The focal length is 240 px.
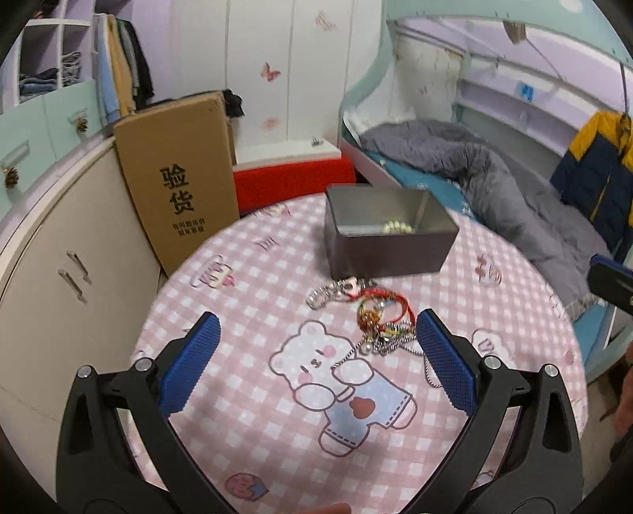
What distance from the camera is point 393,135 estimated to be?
4.396 feet

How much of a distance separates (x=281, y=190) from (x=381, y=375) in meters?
1.317

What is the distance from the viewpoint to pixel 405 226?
33.7 cm

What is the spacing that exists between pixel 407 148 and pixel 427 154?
0.133m

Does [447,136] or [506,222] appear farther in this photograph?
[447,136]

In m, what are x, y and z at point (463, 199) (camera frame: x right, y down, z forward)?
(0.690, -0.213, 1.009)

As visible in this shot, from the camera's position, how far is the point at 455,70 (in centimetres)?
147.3

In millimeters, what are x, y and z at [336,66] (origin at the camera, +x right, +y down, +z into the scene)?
(119, -1172, 1297)

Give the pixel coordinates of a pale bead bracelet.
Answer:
(398, 226)

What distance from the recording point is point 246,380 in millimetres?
179

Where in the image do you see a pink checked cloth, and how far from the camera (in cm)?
(245, 356), 19.7 cm

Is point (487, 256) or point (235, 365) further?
point (487, 256)

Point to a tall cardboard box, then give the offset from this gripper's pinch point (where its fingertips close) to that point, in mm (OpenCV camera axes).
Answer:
(178, 174), offset (-533, -300, 666)

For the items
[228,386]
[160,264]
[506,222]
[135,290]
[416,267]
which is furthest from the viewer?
[160,264]

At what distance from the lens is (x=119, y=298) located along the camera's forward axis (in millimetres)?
605

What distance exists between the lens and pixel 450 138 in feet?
4.356

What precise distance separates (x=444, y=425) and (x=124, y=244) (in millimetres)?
1021

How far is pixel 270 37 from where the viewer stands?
1.052 metres

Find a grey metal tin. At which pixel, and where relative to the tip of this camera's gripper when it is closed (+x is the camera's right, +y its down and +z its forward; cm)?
[390, 247], offset (7.3, -3.1, 11.1)

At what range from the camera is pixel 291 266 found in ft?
0.925

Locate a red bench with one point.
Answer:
(293,182)

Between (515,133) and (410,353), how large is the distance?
6.555ft
